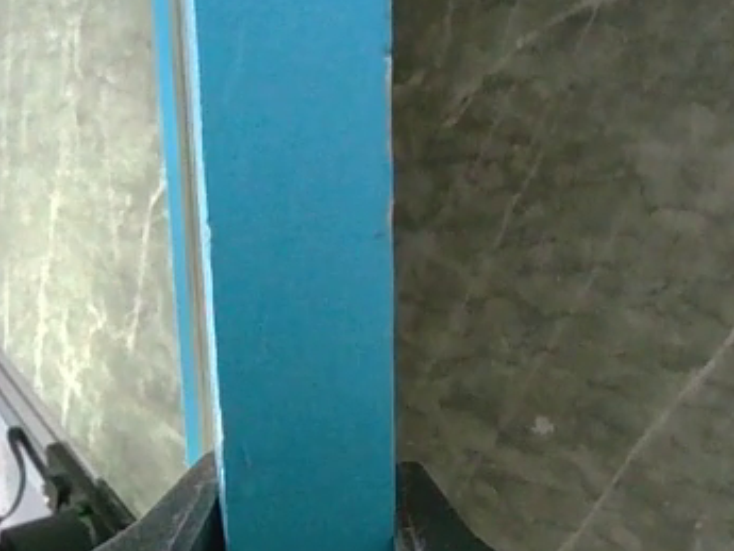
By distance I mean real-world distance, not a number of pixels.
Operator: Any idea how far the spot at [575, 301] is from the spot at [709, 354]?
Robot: 1.7 in
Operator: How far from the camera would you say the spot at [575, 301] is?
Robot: 10.2 in
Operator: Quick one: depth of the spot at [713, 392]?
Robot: 8.9 in
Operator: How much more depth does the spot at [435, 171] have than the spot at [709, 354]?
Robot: 2.9 in
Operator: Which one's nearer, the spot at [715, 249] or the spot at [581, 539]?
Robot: The spot at [715, 249]
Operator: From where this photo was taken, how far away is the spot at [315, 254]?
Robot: 4.0 in
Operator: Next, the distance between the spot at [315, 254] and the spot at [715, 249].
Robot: 5.8 in
